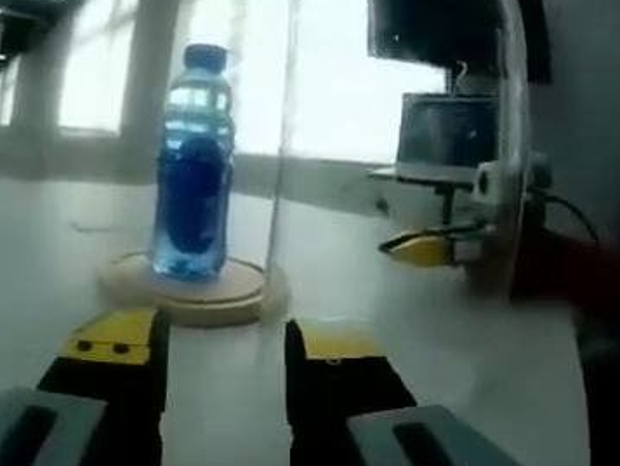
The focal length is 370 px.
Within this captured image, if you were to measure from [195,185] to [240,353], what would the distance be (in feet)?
0.473

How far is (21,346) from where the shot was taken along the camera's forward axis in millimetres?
182

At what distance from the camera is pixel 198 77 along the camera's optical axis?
282mm

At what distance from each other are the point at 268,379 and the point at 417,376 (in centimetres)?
10.1

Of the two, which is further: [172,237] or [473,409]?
[172,237]

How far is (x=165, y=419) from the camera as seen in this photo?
0.164 metres

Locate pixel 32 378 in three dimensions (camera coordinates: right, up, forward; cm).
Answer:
(-15.2, -9.6, 15.8)

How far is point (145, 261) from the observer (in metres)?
0.344

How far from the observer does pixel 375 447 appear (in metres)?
0.061

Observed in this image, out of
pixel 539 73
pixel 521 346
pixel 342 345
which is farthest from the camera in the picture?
pixel 539 73

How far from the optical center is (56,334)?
214mm

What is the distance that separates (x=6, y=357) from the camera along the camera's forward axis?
0.538ft

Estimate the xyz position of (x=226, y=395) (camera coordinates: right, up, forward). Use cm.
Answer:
(-4.4, -9.8, 20.0)

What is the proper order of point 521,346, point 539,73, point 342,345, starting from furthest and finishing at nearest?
point 539,73 > point 521,346 > point 342,345

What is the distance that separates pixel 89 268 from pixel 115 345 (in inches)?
12.75

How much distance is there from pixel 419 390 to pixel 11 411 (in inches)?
8.77

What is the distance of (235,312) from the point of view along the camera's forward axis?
0.284 metres

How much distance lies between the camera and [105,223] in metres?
0.551

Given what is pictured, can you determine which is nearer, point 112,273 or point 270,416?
point 270,416

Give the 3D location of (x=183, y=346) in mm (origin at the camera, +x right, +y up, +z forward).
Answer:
(-86, -84, 244)

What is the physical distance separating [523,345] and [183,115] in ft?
1.173

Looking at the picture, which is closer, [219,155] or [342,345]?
[342,345]

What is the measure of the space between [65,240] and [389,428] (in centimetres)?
49.9
